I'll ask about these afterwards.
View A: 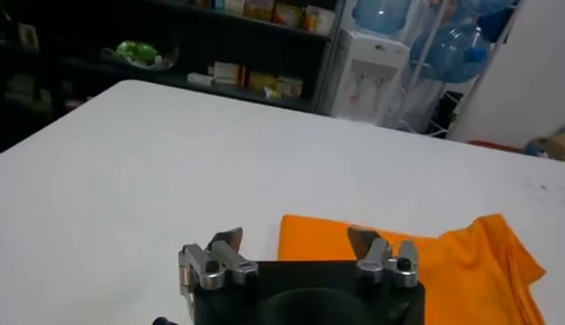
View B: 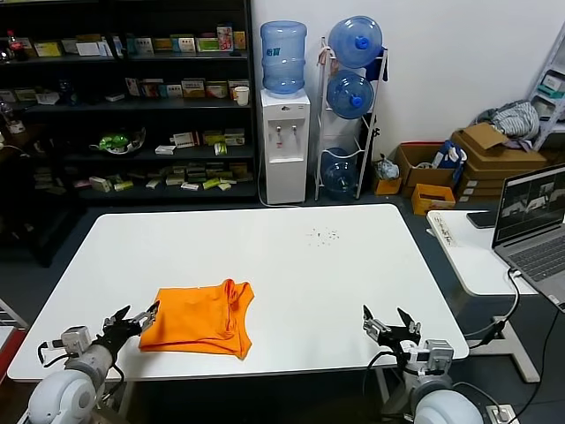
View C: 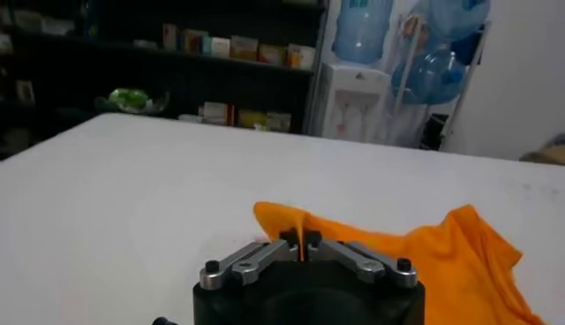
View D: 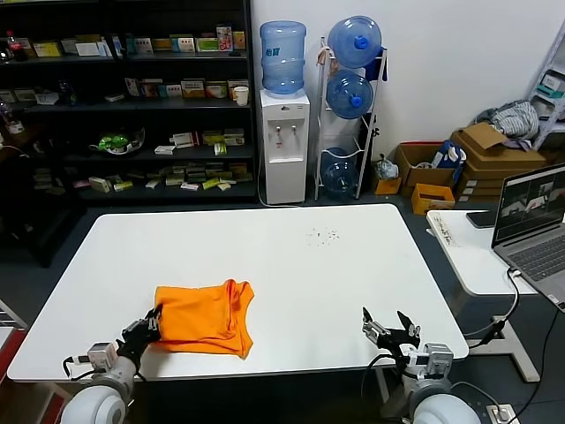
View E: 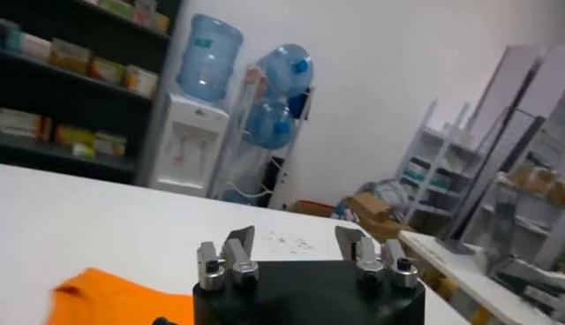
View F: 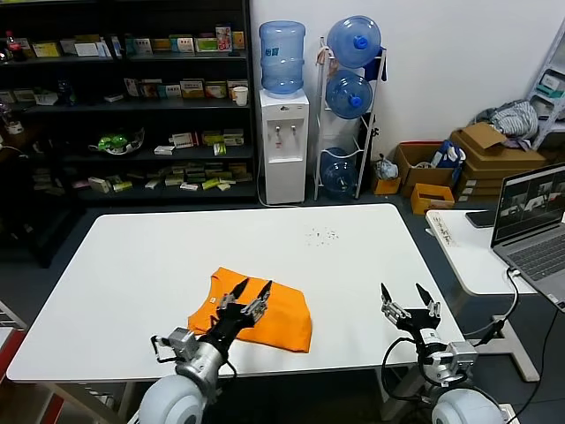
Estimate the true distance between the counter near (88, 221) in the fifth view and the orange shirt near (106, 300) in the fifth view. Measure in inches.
7.0

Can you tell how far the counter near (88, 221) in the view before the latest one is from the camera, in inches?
18.2

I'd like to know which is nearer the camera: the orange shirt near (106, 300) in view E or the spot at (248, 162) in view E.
orange shirt near (106, 300) in view E

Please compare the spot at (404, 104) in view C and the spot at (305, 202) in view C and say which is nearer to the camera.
spot at (305, 202) in view C

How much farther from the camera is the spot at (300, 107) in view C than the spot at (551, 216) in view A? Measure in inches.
54.0

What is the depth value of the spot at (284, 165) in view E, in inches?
71.1

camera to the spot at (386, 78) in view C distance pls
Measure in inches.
57.3

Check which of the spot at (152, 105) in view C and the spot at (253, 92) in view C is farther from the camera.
spot at (253, 92) in view C

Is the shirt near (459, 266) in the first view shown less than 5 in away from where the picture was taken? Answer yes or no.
no

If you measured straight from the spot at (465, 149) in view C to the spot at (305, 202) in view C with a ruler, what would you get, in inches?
82.6

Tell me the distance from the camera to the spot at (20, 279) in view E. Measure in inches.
12.9

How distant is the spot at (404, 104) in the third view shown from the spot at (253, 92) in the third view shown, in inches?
38.7

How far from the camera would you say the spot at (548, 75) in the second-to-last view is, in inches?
93.1

